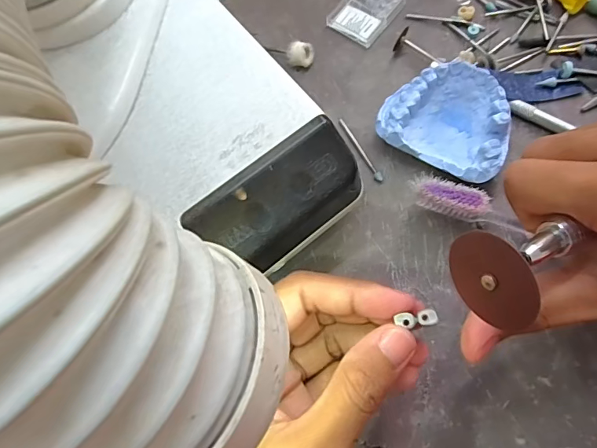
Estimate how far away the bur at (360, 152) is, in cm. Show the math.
Opposite edges: (340, 118), (382, 183)
True size ≈ 4.4 cm
Size in the image = √((382 − 340)² + (183 − 118)²) = 77 px
Focal length ≈ 440 px
Depth = focal length × true size / size in the image = 440 × 4.4 / 77 = 25.1 cm
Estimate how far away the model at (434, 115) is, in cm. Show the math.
Opposite edges: (382, 104), (504, 165)
True size ≈ 7.5 cm
Size in the image = √((504 − 382)² + (165 − 104)²) = 136 px
Depth = focal length × true size / size in the image = 440 × 7.5 / 136 = 24.3 cm
